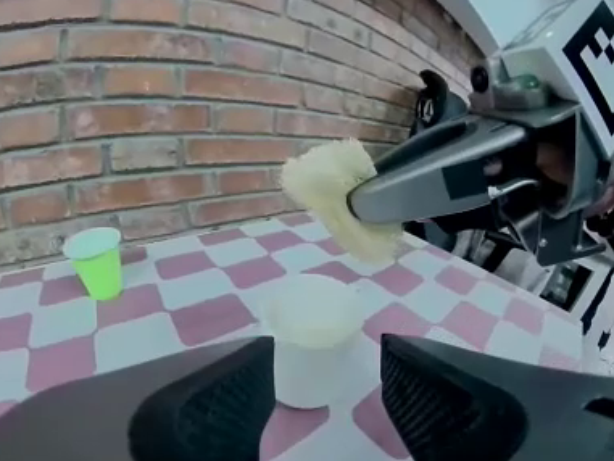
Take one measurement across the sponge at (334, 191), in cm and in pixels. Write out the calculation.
Physical span ≈ 8.1 cm
Edges: (315, 147), (365, 261)
Span in pixels = √((365 − 315)² + (261 − 147)²) = 124 px
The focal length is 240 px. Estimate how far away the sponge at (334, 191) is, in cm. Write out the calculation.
Distance from the camera = focal length × physical span / span in pixels = 240 × 8.1 / 124 = 15.7 cm
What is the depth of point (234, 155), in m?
0.446
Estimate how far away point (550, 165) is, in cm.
10.3
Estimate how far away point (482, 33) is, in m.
0.727
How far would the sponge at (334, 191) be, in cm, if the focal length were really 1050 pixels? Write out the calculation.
Distance from the camera = focal length × physical span / span in pixels = 1050 × 8.1 / 124 = 68.6 cm
